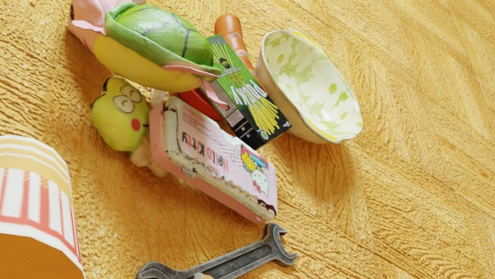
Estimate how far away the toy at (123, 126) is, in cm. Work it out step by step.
Opposite edges: (109, 77), (165, 175)
True span ≈ 12.0 cm
Span in pixels = sqrt((165 - 109)^2 + (175 - 77)^2) = 113 px
Focal length ≈ 780 px
Depth = focal length * true span / span in pixels = 780 * 12.0 / 113 = 82.8 cm
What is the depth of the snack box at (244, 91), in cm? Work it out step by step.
Opposite edges: (207, 38), (280, 134)
True span ≈ 14.6 cm
Span in pixels = sqrt((280 - 207)^2 + (134 - 38)^2) = 121 px
Depth = focal length * true span / span in pixels = 780 * 14.6 / 121 = 94.1 cm
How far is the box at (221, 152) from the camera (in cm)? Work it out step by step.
Opposite edges: (149, 119), (278, 203)
True span ≈ 16.7 cm
Span in pixels = sqrt((278 - 149)^2 + (203 - 119)^2) = 154 px
Depth = focal length * true span / span in pixels = 780 * 16.7 / 154 = 84.6 cm
